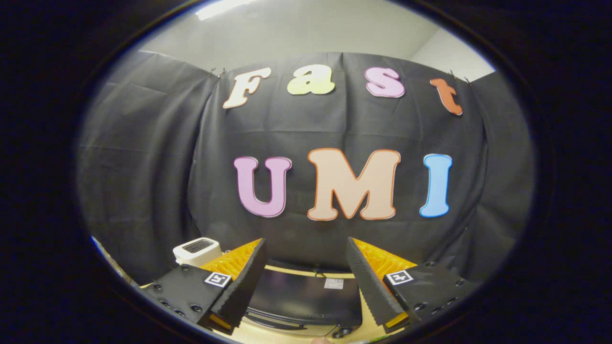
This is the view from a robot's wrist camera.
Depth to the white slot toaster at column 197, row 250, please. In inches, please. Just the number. 17.2
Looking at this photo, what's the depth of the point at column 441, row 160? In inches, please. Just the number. 19.5
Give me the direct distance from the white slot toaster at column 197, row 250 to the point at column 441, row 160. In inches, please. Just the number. 43.2
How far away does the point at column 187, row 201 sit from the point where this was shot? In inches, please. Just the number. 27.9
